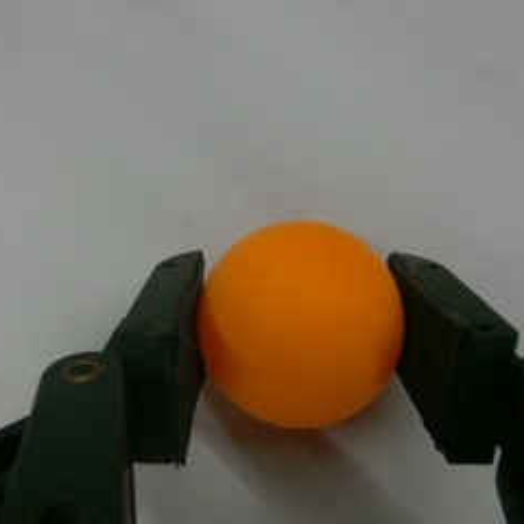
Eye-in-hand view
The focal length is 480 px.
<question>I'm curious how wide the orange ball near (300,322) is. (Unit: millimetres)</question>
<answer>33 mm</answer>
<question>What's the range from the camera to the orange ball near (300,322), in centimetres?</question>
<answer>6.6 cm</answer>
